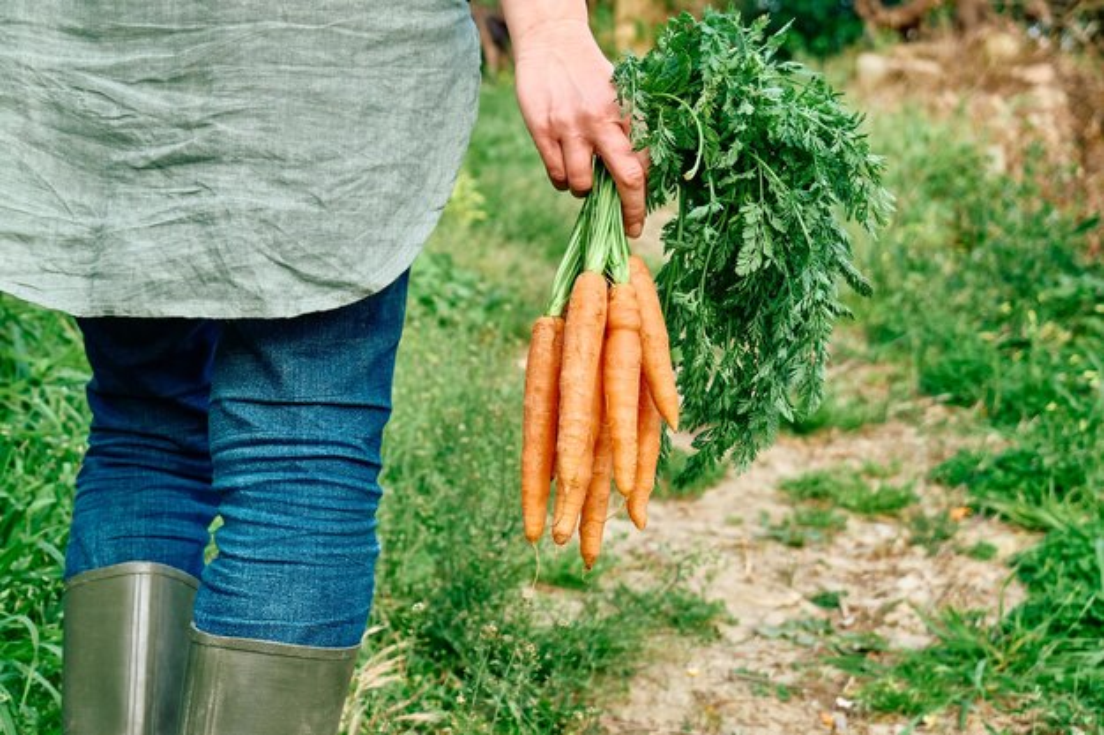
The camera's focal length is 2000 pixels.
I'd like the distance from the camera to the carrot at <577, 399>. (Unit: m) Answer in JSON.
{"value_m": 1.575}

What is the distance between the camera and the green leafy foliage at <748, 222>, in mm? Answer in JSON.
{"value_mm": 1511}

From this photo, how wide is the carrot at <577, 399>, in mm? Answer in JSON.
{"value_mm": 25}

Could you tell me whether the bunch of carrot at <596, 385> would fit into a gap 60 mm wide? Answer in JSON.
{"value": false}

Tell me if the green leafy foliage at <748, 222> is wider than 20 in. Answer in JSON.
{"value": false}

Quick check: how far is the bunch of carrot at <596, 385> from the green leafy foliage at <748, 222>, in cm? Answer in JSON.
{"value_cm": 20.4}

